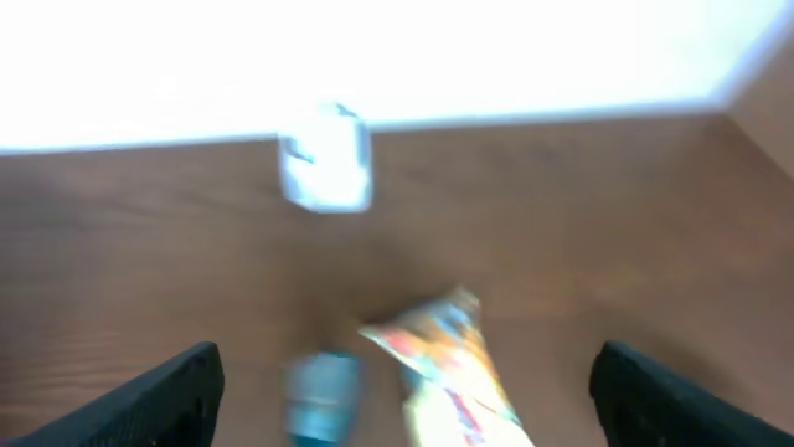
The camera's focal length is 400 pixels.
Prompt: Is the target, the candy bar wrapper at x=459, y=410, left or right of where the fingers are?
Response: Right.

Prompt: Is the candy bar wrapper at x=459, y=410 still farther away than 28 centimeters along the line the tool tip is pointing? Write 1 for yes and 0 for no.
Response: 0

